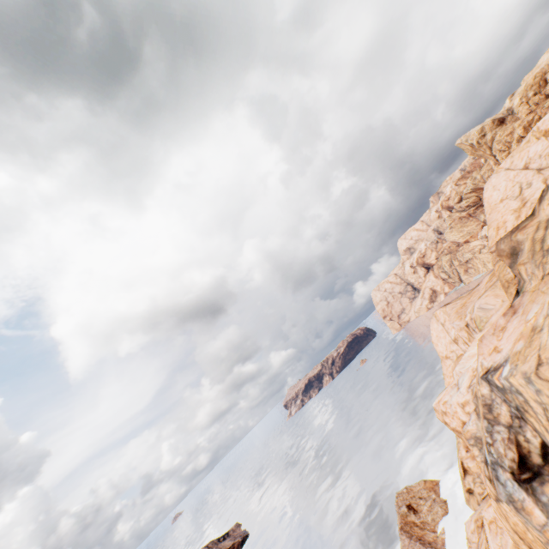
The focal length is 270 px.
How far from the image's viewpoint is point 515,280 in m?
23.2

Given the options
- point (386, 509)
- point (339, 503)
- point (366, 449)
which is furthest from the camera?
point (366, 449)

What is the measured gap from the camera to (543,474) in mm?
10219

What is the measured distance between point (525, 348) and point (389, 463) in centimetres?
6344

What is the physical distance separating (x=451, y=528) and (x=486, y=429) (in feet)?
123

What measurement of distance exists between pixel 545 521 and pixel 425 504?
42536 mm

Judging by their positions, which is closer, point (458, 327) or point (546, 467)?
point (546, 467)

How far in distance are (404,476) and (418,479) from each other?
13.5 ft

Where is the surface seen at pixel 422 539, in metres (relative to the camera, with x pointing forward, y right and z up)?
(36.47, 19.66, -35.16)

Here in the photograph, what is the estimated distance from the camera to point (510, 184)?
2983 centimetres

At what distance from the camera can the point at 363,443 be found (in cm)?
7656

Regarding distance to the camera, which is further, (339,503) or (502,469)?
(339,503)

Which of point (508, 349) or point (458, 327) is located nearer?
point (508, 349)

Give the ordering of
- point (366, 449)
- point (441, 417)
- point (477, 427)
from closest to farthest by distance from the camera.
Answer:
point (477, 427)
point (441, 417)
point (366, 449)

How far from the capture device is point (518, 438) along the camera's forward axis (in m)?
11.0

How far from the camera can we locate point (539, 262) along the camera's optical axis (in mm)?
17375

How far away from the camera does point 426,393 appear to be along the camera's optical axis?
71625 millimetres

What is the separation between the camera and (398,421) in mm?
71062

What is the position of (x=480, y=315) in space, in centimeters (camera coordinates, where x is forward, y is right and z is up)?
(2647, 1989, -393)

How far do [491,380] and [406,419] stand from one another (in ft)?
229

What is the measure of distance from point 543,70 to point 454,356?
96.8 m

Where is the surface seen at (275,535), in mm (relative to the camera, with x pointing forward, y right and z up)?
(72938, 342, -69405)

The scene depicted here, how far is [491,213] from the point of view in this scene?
1237 inches
